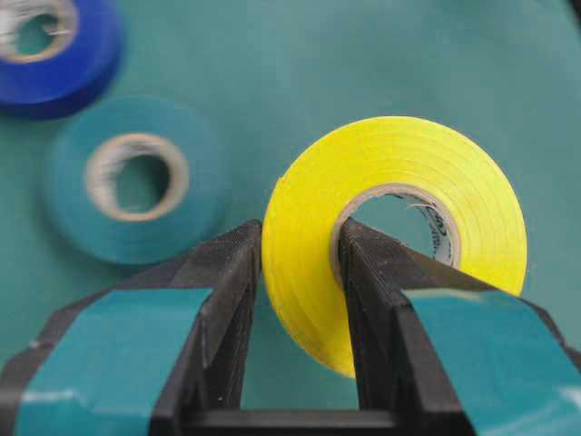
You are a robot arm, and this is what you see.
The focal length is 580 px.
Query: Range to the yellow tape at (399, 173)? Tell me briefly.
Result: I'd estimate 151 mm.
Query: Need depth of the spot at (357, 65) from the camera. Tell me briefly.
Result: Somewhere near 269 mm.
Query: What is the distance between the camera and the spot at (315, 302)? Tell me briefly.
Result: Its depth is about 152 mm.
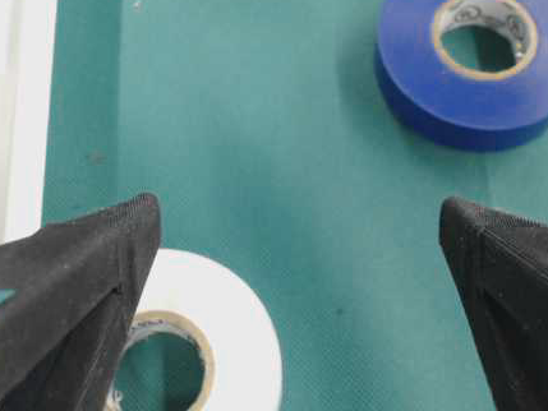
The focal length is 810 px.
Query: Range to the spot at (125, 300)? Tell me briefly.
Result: I'd estimate 148 mm.
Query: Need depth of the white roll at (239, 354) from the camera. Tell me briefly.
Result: Somewhere near 242 mm.
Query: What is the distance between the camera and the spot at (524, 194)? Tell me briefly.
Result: Its depth is about 279 mm.
